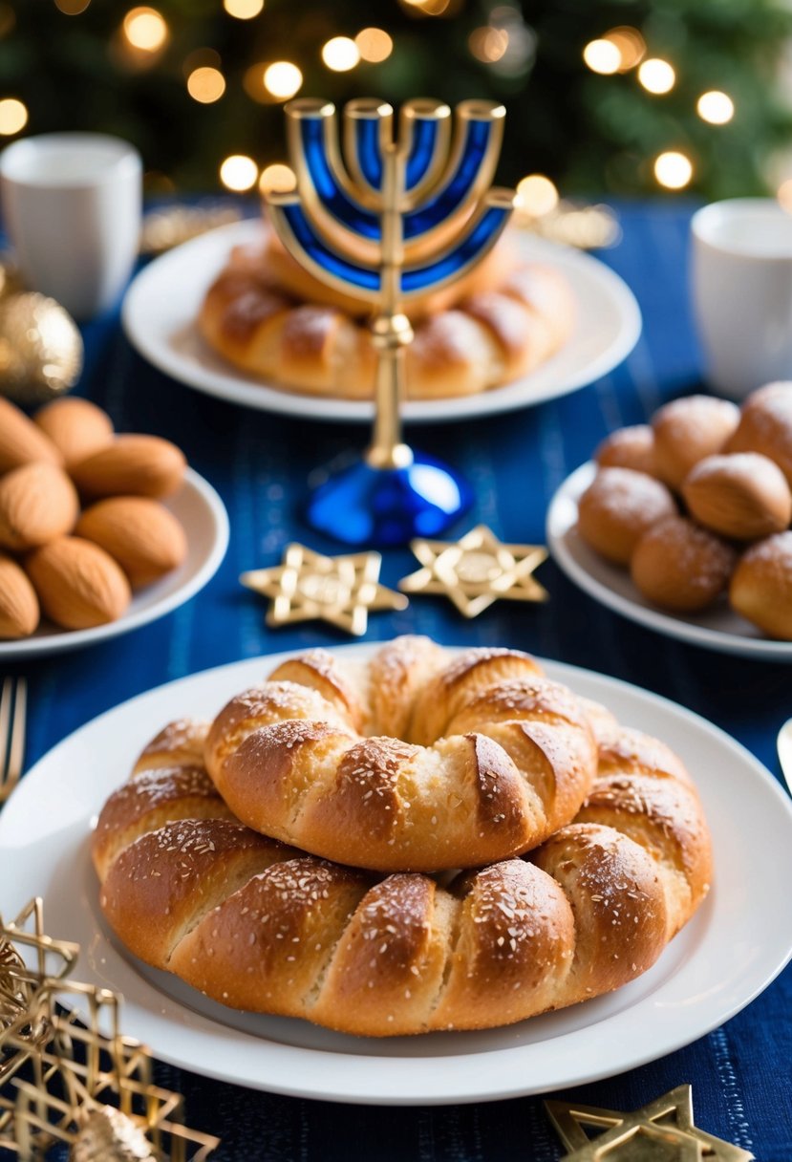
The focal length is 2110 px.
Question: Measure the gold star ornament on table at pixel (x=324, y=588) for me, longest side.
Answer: around 0.073 metres

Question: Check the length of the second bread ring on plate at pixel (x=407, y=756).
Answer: around 0.130 metres

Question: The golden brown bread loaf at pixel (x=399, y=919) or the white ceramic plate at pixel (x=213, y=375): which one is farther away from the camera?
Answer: the white ceramic plate

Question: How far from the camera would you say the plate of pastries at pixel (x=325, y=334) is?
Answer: around 1.046 metres

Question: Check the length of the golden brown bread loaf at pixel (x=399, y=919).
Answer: around 0.196 metres

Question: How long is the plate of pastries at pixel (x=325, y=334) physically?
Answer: around 0.262 metres

